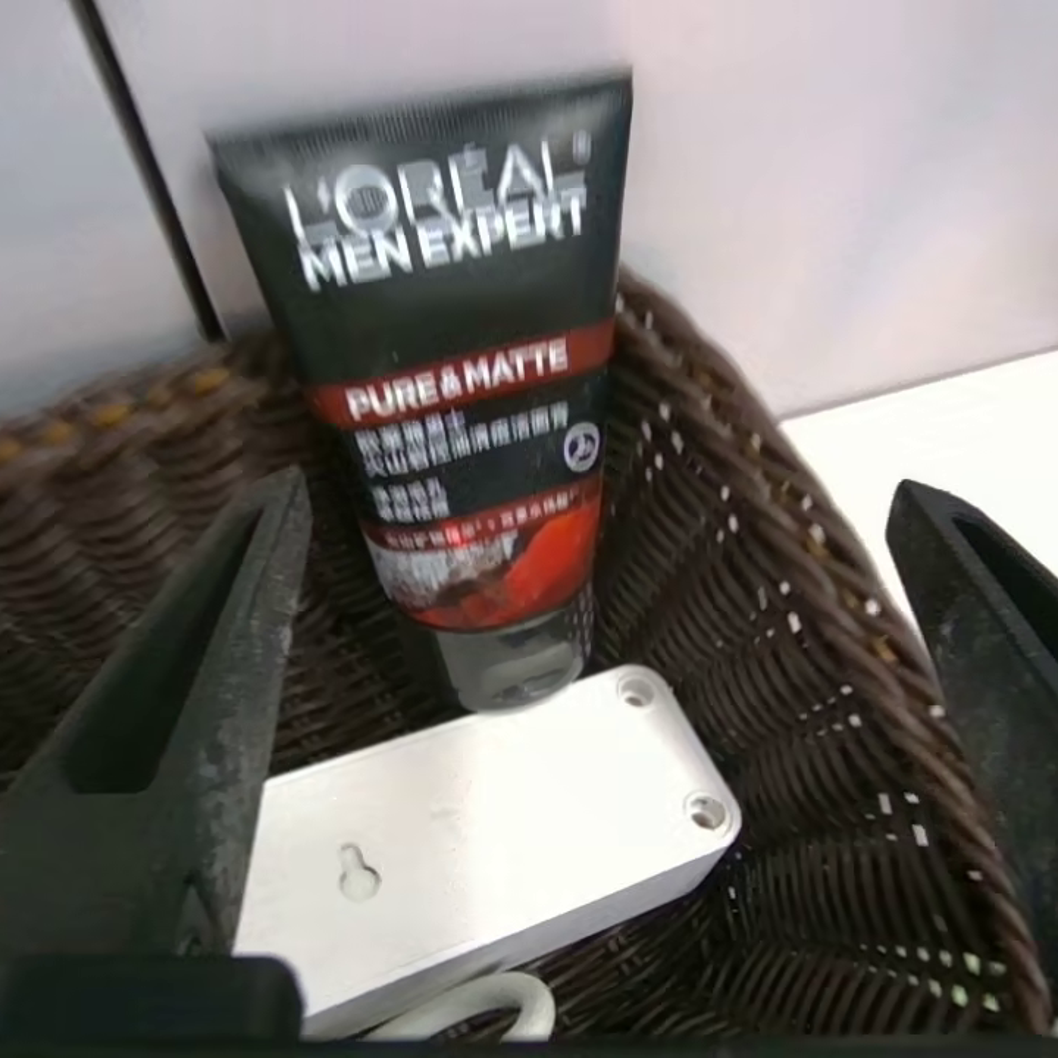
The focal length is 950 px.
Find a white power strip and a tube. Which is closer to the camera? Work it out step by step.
White power strip: pixel (482, 839), depth ≈ 20.1 cm
Tube: pixel (429, 210), depth ≈ 15.9 cm
Compare the depths: 15.9 < 20.1
Closer: tube
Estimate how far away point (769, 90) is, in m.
0.201
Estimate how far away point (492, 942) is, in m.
0.190
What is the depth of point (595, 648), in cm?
25.8
